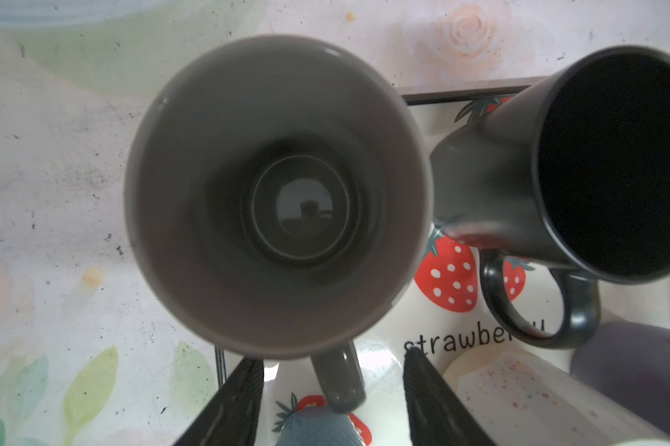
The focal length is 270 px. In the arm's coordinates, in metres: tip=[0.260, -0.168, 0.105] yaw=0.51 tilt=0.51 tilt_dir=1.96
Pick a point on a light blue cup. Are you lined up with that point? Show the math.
Light blue cup: at (318, 437)
Spot straight below the gripper: (333, 367)
Offset right in the image ≈ -0.004 m
Offset up in the image ≈ -0.064 m
Image right, in the arm's axes = (cos(yaw), sin(yaw)) = (cos(0.51), sin(0.51)) = (0.873, 0.488)
Image up, in the arm's axes = (-sin(yaw), cos(yaw)) = (-0.488, 0.873)
Move = offset right * image right + offset up * image up = -0.004 * (0.873, 0.488) + (-0.064) * (-0.488, 0.873) = (0.028, -0.058) m
Target = tip + move = (0.260, -0.168) + (0.028, -0.058) = (0.288, -0.226) m
Distance to move = sqrt(0.028^2 + (-0.058)^2) = 0.064 m
Lined up (within 0.02 m)? 0.064 >= 0.02, so no
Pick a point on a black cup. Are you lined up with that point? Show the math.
Black cup: at (624, 161)
Spot straight below the gripper: (333, 367)
Offset right in the image ≈ 0.144 m
Offset up in the image ≈ 0.075 m
Image right, in the arm's axes = (cos(yaw), sin(yaw)) = (cos(0.51), sin(0.51)) = (0.873, 0.488)
Image up, in the arm's axes = (-sin(yaw), cos(yaw)) = (-0.488, 0.873)
Move = offset right * image right + offset up * image up = 0.144 * (0.873, 0.488) + 0.075 * (-0.488, 0.873) = (0.089, 0.136) m
Target = tip + move = (0.260, -0.168) + (0.089, 0.136) = (0.349, -0.032) m
Distance to move = sqrt(0.089^2 + 0.136^2) = 0.163 m
Lined up (within 0.02 m)? 0.163 >= 0.02, so no
